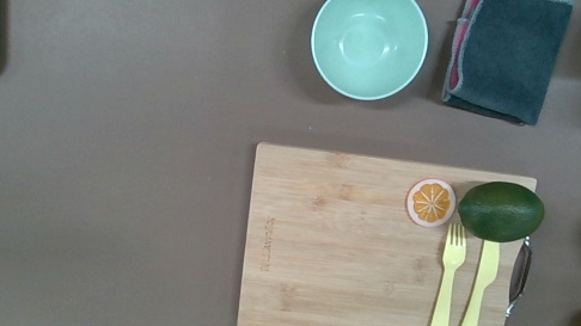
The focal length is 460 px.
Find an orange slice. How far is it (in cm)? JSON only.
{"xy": [429, 202], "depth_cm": 53.9}
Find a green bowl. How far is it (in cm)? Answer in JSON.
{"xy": [368, 31], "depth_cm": 51.1}
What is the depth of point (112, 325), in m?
0.600
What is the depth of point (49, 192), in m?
0.574
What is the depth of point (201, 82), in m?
0.544
